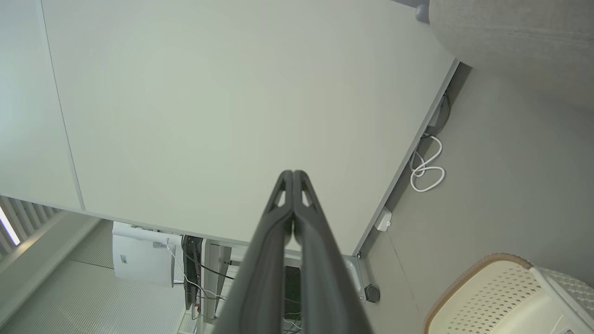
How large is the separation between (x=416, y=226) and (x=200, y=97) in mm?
829

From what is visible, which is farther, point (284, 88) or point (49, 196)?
point (49, 196)

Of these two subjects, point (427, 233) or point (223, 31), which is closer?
point (223, 31)

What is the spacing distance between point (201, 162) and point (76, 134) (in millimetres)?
427

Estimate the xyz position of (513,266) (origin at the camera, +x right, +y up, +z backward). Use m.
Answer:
(0.357, -0.164, -0.348)

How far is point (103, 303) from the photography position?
74.46 inches

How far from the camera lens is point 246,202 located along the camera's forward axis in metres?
0.894

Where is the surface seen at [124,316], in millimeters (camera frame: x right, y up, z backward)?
(-1469, -1312, -1883)

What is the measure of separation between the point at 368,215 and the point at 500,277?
0.559 metres

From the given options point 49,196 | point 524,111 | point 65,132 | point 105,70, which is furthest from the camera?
point 49,196

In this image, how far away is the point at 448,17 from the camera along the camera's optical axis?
314 millimetres

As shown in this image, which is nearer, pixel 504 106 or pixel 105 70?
pixel 504 106

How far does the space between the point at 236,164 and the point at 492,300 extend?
754mm

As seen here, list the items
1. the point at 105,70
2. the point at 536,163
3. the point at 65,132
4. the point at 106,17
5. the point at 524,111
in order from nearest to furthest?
the point at 536,163 → the point at 524,111 → the point at 106,17 → the point at 105,70 → the point at 65,132

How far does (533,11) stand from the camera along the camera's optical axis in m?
0.182

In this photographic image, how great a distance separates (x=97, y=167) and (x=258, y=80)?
68.5 centimetres

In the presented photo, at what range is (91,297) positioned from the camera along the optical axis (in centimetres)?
191.2

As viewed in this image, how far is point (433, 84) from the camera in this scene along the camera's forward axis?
2.204 ft

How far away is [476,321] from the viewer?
43.7 centimetres

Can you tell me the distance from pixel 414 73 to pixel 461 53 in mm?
337

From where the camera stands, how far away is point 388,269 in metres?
0.881

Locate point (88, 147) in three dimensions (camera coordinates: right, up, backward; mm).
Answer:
(-719, 61, -771)

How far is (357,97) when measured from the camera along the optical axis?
692 mm
